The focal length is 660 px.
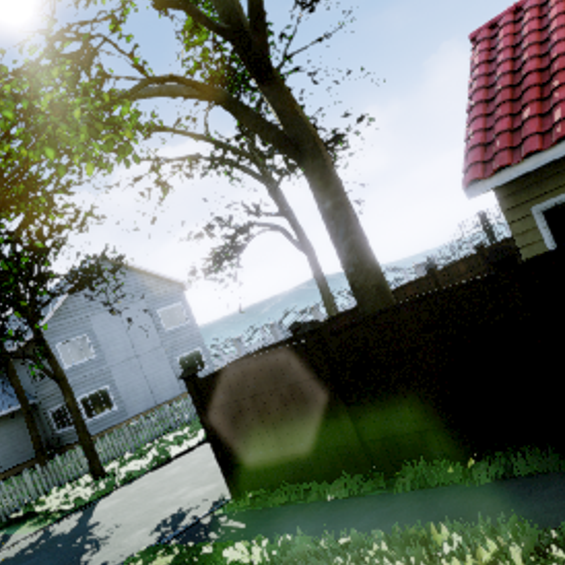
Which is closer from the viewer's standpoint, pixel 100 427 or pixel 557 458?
pixel 557 458

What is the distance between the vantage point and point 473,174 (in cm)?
1288

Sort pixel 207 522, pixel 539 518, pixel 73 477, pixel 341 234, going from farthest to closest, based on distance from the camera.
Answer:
pixel 73 477 → pixel 341 234 → pixel 207 522 → pixel 539 518

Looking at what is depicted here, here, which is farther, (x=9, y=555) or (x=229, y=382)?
(x=9, y=555)

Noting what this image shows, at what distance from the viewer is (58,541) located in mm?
13358

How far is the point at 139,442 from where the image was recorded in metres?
23.5

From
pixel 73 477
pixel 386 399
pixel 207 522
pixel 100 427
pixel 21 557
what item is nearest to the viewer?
pixel 386 399

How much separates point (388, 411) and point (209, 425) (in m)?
3.52

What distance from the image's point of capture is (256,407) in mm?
10169

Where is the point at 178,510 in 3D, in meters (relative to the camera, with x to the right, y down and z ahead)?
(-2.00, 4.30, 12.00)

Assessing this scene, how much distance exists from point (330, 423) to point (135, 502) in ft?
23.5

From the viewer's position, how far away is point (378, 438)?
28.9ft

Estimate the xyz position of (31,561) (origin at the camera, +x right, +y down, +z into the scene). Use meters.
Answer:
(-5.02, 5.58, 12.37)

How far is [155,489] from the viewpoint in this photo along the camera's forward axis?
49.0ft

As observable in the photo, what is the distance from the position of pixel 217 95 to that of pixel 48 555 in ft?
31.3

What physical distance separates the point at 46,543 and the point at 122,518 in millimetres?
2072

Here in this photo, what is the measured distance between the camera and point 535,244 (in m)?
13.0

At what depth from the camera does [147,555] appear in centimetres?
924

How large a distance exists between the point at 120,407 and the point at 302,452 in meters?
26.8

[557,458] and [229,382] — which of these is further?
[229,382]

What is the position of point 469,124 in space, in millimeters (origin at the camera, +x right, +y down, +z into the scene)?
(3647, -3123, 13995)

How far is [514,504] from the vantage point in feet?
21.5

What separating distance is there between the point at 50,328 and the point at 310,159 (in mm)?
25021
